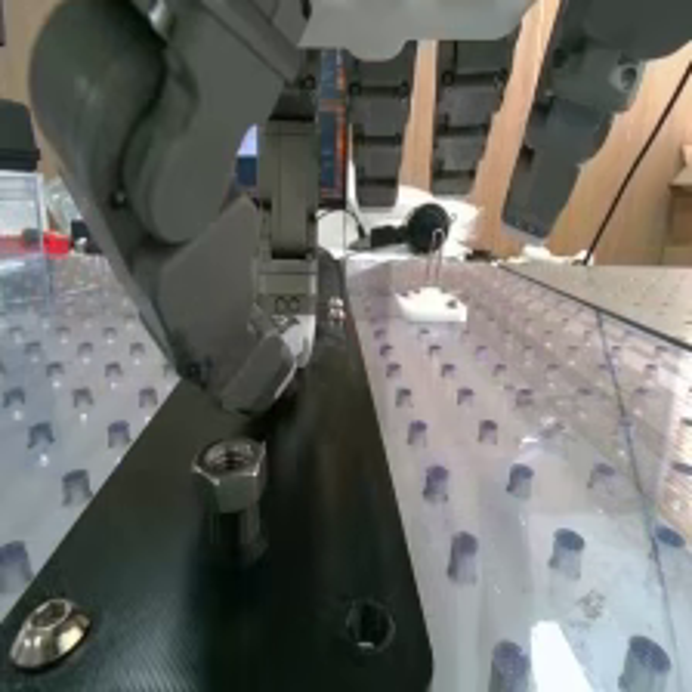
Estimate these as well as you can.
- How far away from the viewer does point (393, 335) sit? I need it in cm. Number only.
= 23.4
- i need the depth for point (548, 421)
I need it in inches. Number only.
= 5.9
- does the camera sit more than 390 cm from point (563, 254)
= nope
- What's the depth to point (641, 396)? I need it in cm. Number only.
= 17.1
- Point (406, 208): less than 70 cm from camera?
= nope
